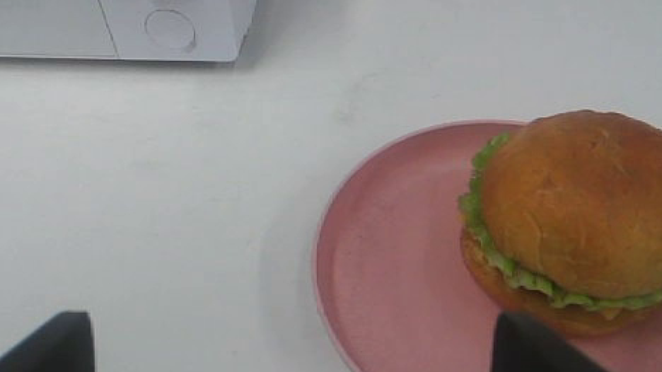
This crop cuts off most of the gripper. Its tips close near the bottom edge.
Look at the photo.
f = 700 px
1. The burger at x=587, y=222: nearer than 13 cm to the end effector's fingertips?
[1] No
[2] Yes
1
2. how far is the pink round plate at x=401, y=275 in front of gripper along the direction its pointing
[1] 9 cm
[2] 13 cm
[3] 18 cm
[4] 26 cm
4
3. How much do the fingers need to go left or right to get in line with the pink round plate at x=401, y=275?
[1] 7 cm to the left
[2] 7 cm to the right
2
